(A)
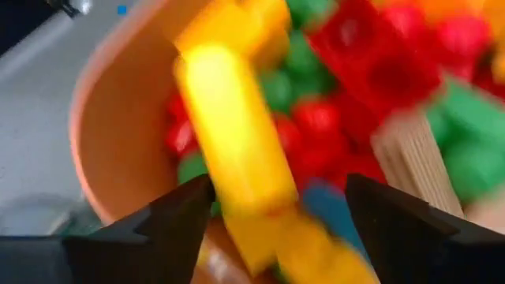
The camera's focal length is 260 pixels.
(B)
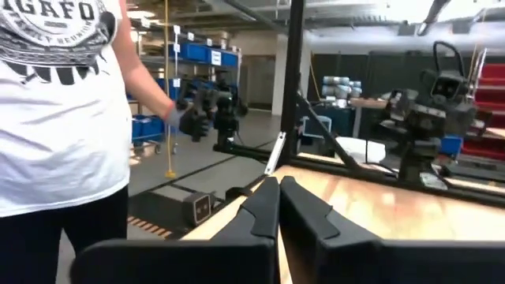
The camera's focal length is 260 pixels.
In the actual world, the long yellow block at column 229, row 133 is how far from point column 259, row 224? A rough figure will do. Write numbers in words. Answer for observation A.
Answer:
Five centimetres
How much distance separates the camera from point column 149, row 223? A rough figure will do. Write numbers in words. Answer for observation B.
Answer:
Two hundred thirteen centimetres
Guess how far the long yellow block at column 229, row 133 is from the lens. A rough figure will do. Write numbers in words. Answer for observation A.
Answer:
Eleven centimetres
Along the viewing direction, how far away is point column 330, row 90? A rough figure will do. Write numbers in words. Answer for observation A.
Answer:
Sixteen centimetres
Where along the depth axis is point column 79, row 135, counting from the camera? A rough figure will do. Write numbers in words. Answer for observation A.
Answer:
Ten centimetres
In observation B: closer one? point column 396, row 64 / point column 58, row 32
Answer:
Point column 58, row 32
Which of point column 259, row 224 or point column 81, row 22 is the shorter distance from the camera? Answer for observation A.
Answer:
Point column 259, row 224
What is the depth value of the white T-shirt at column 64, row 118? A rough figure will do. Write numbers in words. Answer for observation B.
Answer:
Fifty-two centimetres
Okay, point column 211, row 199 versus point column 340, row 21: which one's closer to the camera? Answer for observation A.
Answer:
Point column 211, row 199
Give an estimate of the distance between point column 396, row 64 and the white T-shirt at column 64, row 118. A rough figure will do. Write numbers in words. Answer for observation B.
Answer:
Four hundred thirty-seven centimetres
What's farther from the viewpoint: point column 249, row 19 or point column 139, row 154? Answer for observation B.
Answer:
Point column 249, row 19
